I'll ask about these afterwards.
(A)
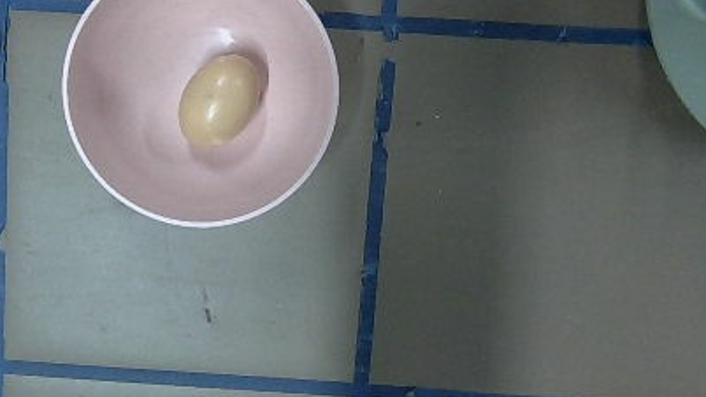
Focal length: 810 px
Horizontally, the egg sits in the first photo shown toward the left.
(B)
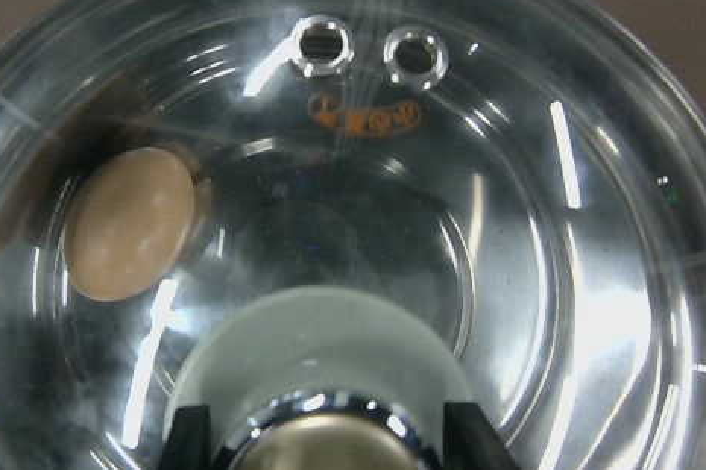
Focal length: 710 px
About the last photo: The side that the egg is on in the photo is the left.
